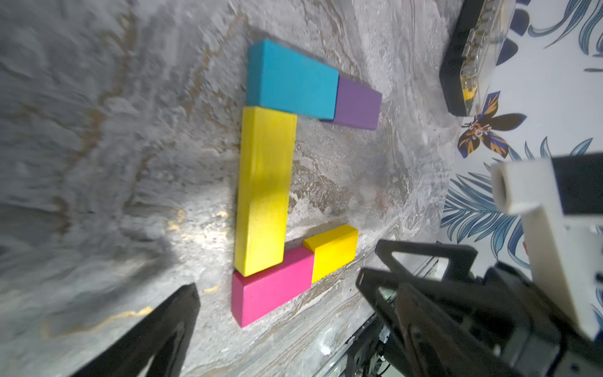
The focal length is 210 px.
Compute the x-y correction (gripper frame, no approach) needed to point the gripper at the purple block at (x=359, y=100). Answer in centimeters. right 4.7 centimeters and up 6.6 centimeters
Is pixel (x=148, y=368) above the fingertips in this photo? no
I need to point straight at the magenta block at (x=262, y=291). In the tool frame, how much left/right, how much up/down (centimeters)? left 2.1 centimeters and down 3.0 centimeters
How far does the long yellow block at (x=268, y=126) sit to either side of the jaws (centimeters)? left 1.5 centimeters
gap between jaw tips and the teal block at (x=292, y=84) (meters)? approximately 0.101 meters
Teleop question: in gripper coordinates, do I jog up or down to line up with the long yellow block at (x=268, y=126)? up
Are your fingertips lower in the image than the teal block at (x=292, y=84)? yes
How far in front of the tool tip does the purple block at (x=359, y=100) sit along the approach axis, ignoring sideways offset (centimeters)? approximately 10.4 centimeters
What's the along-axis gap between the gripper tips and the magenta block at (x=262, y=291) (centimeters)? approximately 2.5 centimeters
